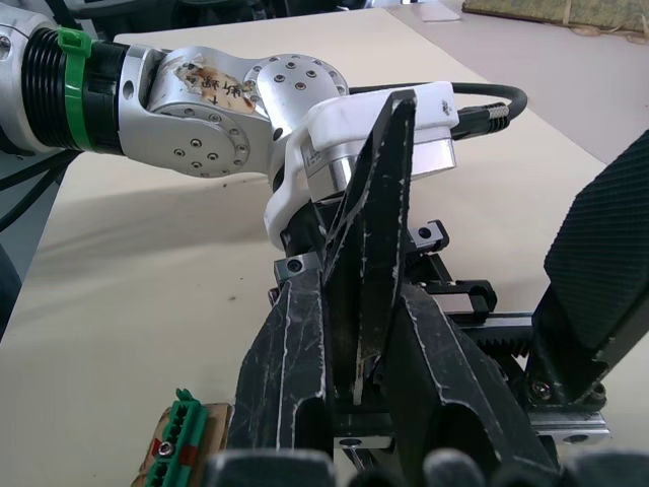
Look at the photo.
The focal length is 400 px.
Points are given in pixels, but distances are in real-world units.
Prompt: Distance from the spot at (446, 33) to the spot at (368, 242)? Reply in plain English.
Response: 539 millimeters

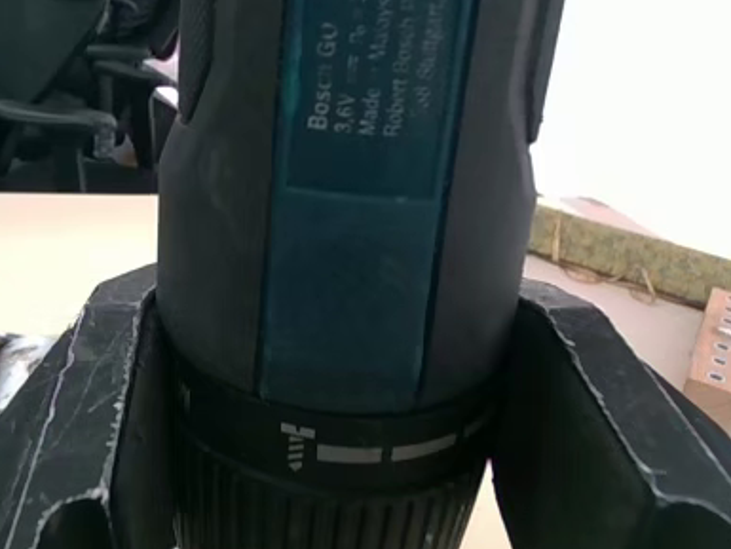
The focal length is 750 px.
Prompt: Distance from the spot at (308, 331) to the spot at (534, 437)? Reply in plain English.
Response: 26 millimeters

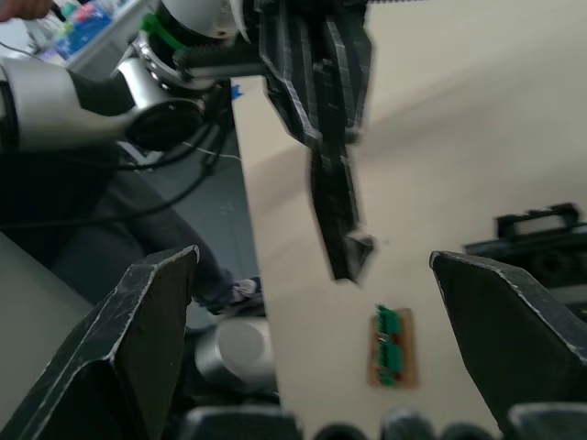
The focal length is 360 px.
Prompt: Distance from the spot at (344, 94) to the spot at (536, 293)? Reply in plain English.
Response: 69 millimeters

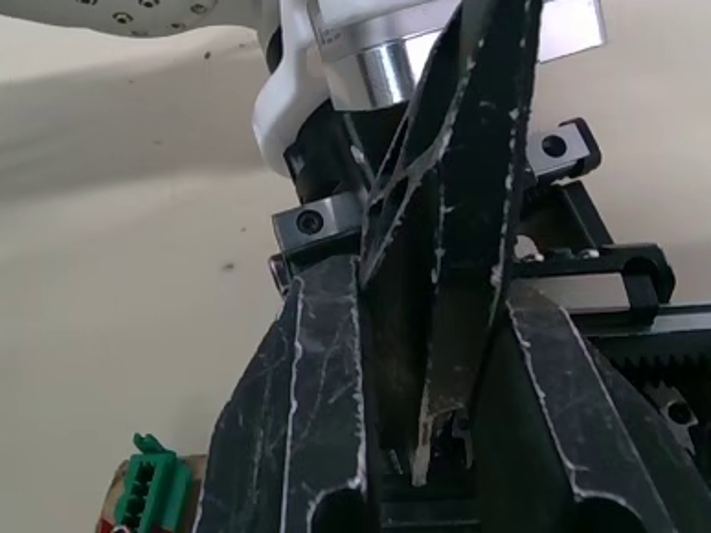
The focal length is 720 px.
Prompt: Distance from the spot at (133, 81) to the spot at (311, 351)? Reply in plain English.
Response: 220 millimeters

